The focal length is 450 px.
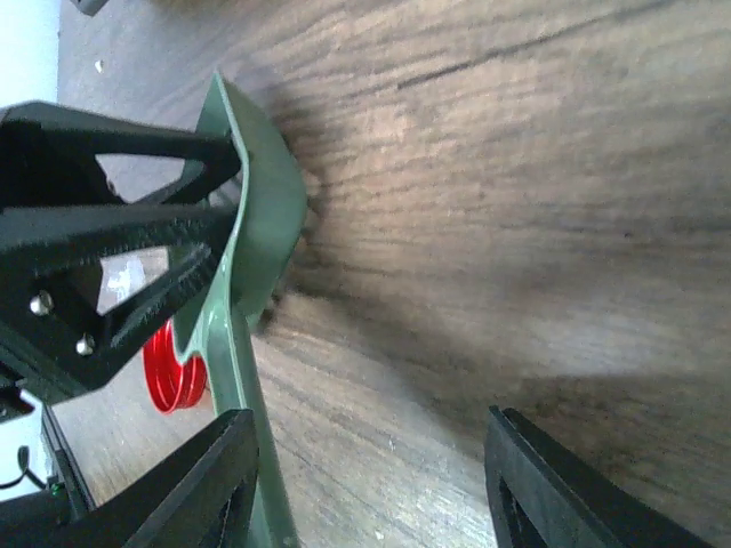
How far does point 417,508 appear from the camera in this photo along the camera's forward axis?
4.63 inches

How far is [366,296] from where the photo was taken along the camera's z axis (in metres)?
0.134

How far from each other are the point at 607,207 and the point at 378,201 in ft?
0.208

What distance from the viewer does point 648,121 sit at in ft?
0.259

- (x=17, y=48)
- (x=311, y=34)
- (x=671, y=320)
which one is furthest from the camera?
(x=17, y=48)

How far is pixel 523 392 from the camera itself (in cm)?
9.6

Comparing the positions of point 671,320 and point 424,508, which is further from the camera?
point 424,508

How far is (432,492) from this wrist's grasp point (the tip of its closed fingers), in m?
0.033

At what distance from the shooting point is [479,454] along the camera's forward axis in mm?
104

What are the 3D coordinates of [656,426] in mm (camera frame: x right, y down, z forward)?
(51, 27, 77)

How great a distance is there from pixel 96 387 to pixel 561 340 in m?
0.147

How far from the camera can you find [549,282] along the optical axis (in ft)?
0.302

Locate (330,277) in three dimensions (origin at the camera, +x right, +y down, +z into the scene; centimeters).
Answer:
(-1.1, 0.1, 14.8)

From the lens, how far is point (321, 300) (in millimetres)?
151

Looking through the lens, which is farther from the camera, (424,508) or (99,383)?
(99,383)

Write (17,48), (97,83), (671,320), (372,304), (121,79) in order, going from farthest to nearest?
(17,48), (97,83), (121,79), (372,304), (671,320)

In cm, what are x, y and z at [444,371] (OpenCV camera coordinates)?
(2.1, 2.5, 11.2)

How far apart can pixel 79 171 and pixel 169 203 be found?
34mm

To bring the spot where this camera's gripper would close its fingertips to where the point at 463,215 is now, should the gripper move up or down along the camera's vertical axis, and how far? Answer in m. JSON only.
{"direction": "up", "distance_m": 0.049}

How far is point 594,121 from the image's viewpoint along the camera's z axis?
0.282 feet

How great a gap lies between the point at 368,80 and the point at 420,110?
26 mm

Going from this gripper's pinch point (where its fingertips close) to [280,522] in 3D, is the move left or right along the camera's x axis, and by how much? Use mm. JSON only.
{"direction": "left", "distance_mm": 20}

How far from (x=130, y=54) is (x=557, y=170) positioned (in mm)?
365

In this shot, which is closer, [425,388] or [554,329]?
[554,329]

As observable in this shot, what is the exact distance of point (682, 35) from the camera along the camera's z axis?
0.075 meters

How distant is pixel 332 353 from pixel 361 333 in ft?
0.052

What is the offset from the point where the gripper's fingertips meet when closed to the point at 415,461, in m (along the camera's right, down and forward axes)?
(0.012, 0.016, 0.023)
